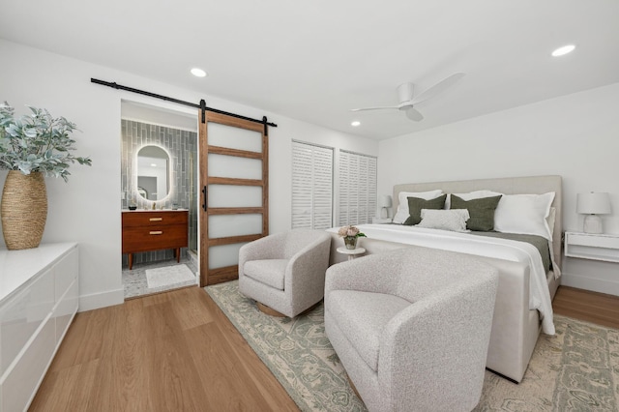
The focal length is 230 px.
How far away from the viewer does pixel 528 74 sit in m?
2.53

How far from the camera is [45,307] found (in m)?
1.49

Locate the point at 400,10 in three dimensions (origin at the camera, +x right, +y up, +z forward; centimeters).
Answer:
(67, 143, 168)

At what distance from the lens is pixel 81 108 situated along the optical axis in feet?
7.66

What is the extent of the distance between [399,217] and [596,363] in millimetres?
2568

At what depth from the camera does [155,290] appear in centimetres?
290

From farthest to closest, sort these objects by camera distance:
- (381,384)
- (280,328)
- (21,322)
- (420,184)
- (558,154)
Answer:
1. (420,184)
2. (558,154)
3. (280,328)
4. (21,322)
5. (381,384)

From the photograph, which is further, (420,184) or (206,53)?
(420,184)

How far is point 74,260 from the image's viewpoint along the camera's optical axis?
217 cm

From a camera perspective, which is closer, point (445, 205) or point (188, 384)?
point (188, 384)

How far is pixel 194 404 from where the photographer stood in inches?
50.6

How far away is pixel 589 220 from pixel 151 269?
6.12m

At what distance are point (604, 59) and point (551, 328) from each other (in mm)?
2673

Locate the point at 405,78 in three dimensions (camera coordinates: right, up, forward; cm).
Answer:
(109, 144, 260)

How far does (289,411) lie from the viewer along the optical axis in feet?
4.09

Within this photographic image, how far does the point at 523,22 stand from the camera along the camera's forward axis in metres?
1.79

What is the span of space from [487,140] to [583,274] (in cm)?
216

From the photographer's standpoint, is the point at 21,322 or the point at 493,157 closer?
the point at 21,322

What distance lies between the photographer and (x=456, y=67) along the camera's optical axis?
2.38 metres

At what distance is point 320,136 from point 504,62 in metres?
2.69

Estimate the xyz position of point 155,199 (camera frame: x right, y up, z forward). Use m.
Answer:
(-2.87, 0.12, 4.30)

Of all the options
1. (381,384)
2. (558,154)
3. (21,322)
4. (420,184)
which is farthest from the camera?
(420,184)

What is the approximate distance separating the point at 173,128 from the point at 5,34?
7.91ft
